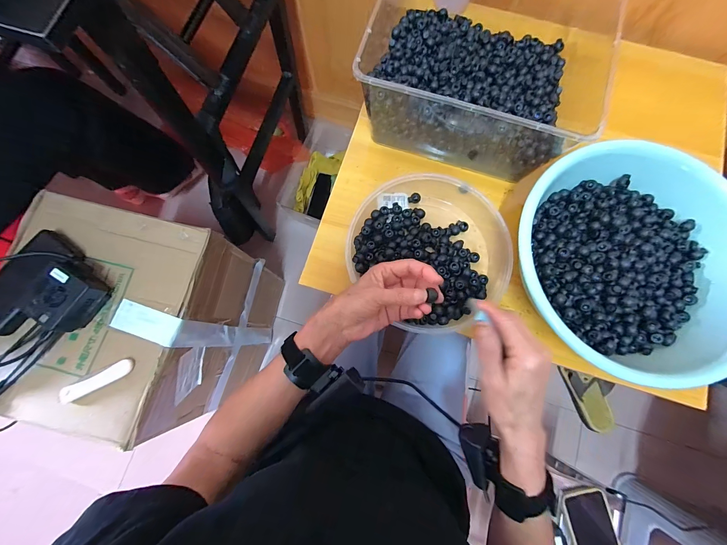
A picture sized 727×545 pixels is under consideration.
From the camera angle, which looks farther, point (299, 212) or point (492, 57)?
point (299, 212)

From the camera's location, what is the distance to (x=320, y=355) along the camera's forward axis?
33.3cm

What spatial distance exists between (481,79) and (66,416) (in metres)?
0.763

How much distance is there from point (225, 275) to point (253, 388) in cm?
31.2

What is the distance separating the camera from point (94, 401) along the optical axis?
16.77 inches

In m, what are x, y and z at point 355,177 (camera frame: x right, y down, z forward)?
(-0.014, -0.153, 0.495)

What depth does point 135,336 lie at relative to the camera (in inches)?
17.56

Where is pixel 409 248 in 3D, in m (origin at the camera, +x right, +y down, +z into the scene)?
(0.066, -0.034, 0.438)

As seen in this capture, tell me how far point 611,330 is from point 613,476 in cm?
74.6

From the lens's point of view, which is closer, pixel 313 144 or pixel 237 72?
pixel 237 72

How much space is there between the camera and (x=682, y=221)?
430 mm

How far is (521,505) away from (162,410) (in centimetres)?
49.7

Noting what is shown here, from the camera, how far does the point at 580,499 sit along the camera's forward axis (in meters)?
0.556

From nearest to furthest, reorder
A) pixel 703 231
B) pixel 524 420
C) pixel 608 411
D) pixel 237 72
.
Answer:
pixel 524 420, pixel 703 231, pixel 237 72, pixel 608 411

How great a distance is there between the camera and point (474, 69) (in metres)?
0.465

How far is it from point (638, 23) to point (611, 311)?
1.790 ft

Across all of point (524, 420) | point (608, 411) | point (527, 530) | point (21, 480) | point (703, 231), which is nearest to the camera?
point (524, 420)

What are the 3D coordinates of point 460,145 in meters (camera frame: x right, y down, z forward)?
(0.138, -0.182, 0.439)

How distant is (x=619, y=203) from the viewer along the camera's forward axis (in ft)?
1.431

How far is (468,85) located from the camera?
0.459 meters

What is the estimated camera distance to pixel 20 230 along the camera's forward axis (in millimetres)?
479

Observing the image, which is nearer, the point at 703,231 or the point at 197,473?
the point at 197,473

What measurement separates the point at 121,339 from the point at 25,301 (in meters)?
0.120
